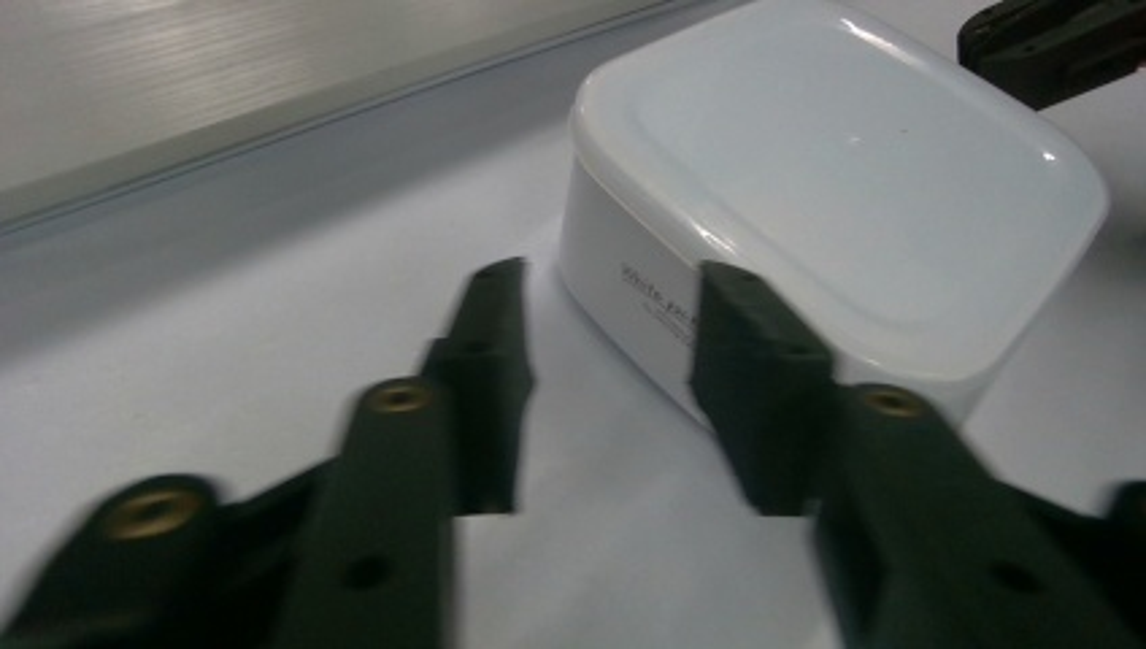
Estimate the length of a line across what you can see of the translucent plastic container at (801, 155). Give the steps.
Real size ~ 10.8 cm
Opposite edges: (581, 88), (1007, 351)
Size in the image = sqrt((1007 - 581)**2 + (351 - 88)**2) = 501 px
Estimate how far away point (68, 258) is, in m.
0.166
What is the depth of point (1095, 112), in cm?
31.8
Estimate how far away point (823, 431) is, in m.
0.081
